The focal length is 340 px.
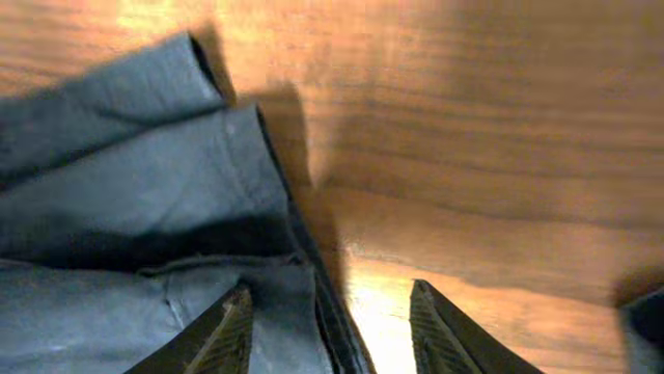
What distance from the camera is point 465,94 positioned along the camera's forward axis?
0.407 feet

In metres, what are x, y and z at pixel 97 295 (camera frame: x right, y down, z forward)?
(-0.087, 0.041, 0.125)

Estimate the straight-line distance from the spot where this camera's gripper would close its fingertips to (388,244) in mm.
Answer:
42

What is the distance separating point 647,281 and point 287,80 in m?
0.152

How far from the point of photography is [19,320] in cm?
12.6

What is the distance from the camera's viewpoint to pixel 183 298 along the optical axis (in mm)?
122

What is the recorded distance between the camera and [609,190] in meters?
0.121

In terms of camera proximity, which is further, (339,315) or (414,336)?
(339,315)

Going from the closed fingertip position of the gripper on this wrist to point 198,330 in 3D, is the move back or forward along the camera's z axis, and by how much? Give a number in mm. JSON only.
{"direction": "back", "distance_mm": 28}

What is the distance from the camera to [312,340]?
0.119 meters

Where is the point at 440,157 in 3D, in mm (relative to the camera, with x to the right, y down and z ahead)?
(42, -11, 125)

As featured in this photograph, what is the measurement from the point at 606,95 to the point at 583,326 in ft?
0.280

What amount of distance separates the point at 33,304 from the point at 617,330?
21.8 cm

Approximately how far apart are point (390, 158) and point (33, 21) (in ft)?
0.503

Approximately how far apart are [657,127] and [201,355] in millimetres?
161

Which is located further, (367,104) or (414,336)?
(367,104)

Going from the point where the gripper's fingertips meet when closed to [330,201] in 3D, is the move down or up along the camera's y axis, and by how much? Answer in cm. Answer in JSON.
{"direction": "up", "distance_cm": 2.9}

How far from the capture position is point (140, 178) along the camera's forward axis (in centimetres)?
12.7

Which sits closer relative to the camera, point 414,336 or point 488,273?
point 414,336

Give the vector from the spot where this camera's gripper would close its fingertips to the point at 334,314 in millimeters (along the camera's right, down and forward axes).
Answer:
(2, 13, 32)

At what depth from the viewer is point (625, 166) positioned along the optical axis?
12.1cm

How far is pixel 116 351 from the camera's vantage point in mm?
133

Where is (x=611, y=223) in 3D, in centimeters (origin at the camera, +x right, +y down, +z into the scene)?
(10.3, 1.4, 12.2)

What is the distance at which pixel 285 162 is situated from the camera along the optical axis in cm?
13.0
